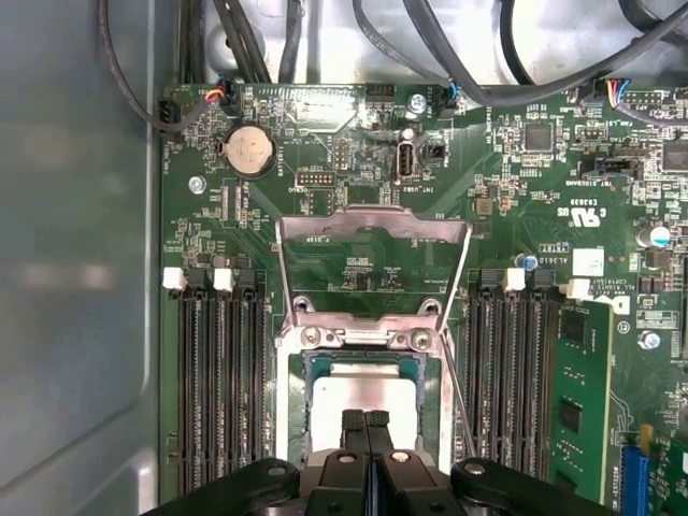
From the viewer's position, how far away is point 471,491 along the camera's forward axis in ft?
0.335

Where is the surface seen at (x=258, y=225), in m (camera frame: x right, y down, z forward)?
(-0.036, -0.016, 0.185)

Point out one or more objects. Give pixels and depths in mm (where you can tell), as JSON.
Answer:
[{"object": "cpu", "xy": [372, 390], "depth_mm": 175}, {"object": "cover", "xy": [372, 224]}]

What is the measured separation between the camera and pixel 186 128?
7.30 inches

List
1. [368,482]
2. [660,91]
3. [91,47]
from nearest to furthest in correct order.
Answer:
[368,482] → [91,47] → [660,91]

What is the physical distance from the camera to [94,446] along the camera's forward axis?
145 millimetres

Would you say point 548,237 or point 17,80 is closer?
point 17,80

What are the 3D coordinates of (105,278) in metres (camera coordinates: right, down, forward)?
(-0.084, 0.006, 0.151)

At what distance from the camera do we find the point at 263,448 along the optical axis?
185 millimetres

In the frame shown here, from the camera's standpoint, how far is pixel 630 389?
0.180 m

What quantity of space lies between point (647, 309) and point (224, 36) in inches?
8.85

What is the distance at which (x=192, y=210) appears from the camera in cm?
18.6

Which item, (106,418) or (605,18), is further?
(605,18)

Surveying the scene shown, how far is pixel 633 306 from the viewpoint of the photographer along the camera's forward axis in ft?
0.590

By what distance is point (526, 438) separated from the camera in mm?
180

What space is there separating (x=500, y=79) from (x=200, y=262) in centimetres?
15.8

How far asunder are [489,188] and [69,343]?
0.166m

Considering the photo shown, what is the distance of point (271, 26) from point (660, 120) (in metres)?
0.176
